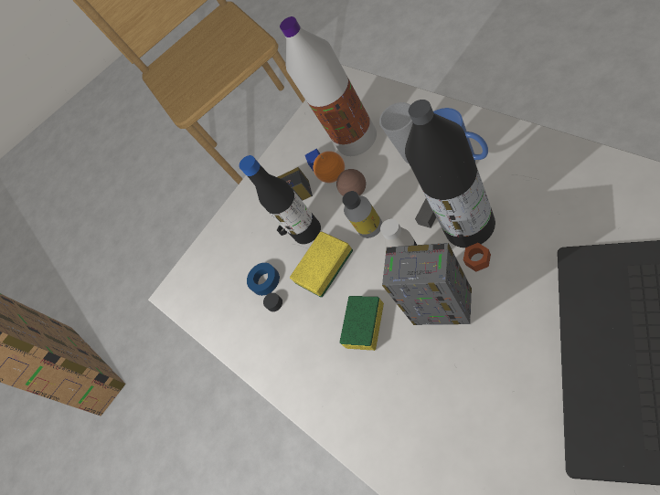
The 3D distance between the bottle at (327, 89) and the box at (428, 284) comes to 43 cm.
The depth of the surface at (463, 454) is 86 cm.
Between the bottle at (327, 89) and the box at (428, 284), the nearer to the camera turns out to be the box.
